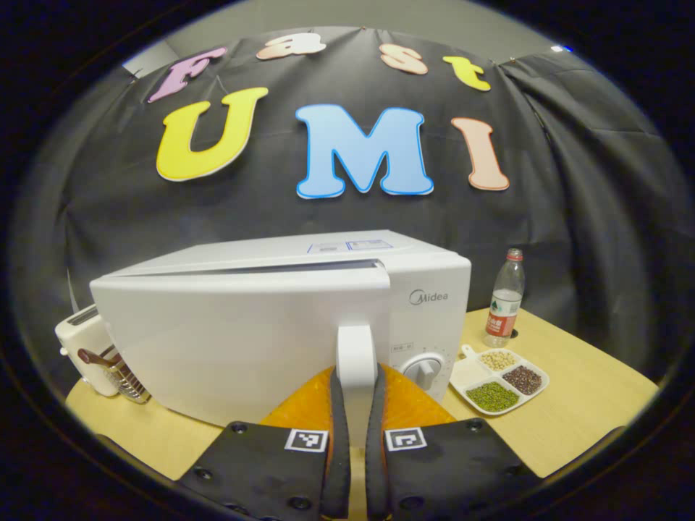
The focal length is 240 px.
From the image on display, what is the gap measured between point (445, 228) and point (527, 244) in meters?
0.332

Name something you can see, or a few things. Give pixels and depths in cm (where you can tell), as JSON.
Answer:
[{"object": "divided snack tray", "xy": [499, 378], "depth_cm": 28.5}, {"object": "small white toaster", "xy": [90, 347]}, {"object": "microwave oven", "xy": [266, 318], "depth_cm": 15.1}, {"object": "wooden table", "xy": [585, 412]}, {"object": "door handle", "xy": [355, 362], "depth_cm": 12.5}, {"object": "upright plastic bottle", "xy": [503, 298], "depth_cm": 37.0}]

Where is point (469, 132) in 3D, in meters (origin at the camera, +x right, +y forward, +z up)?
(0.385, 0.560, 0.473)

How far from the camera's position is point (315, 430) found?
0.072 meters

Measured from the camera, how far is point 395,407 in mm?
91

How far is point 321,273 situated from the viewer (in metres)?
0.159

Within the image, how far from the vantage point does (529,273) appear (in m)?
0.612

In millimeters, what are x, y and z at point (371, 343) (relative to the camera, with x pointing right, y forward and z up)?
(14, 136, -59)

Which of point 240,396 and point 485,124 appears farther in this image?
point 485,124

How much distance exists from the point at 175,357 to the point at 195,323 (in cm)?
6.5

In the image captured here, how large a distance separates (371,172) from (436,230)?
9.61 inches

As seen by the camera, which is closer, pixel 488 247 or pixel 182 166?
pixel 182 166

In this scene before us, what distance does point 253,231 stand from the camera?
530mm

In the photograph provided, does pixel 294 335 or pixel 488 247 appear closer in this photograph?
pixel 294 335

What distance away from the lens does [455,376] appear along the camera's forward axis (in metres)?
0.322

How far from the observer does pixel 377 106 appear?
1.677 ft

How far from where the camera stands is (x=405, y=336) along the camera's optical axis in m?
0.179

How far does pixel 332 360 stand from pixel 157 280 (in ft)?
0.556
